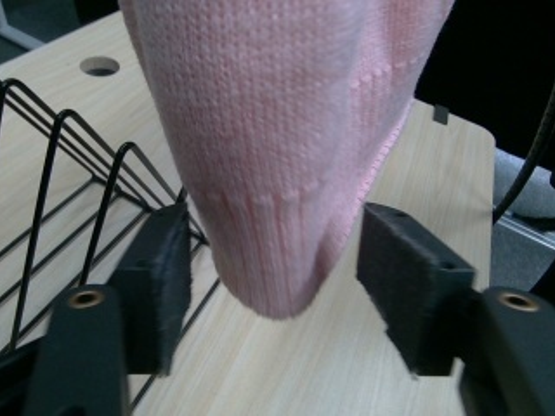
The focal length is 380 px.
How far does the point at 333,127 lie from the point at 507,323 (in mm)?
57

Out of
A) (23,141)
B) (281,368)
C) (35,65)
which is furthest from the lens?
(35,65)

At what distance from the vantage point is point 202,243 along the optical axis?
13.28 inches

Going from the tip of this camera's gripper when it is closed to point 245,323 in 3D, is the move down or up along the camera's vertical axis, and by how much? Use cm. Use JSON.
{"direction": "down", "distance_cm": 8.5}

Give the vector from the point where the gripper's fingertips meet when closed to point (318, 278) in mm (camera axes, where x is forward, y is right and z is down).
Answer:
(15, 15, 16)

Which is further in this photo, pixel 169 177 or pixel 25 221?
pixel 169 177

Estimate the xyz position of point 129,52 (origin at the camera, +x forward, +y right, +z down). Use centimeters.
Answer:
(50.8, -20.8, -21.7)

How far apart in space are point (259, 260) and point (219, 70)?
59 millimetres

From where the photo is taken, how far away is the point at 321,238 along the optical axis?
4.66 inches

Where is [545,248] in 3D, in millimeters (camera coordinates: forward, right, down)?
(1457, 971, 149)

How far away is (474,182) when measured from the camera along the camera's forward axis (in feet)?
1.640

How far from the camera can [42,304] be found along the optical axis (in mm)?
267

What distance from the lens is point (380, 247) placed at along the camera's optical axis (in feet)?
0.315

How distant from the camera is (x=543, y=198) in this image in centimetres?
165.9

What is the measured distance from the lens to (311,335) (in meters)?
0.310

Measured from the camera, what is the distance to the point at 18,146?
1.167 ft

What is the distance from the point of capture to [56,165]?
35.2 centimetres

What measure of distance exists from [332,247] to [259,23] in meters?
0.067

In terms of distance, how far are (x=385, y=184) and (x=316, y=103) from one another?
0.383 m

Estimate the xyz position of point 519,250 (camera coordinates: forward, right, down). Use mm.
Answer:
(1415, 856, 152)

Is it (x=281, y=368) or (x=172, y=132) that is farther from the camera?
(x=281, y=368)

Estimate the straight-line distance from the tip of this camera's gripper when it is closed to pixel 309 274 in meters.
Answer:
0.023

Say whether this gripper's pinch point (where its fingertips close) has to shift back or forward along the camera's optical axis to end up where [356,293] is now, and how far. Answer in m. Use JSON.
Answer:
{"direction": "forward", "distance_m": 0.233}

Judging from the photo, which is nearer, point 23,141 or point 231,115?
point 231,115

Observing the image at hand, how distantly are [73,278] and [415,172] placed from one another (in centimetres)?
40.0

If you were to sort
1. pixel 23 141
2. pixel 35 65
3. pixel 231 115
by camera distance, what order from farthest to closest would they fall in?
pixel 35 65 > pixel 23 141 > pixel 231 115

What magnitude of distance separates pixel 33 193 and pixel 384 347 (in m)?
0.337
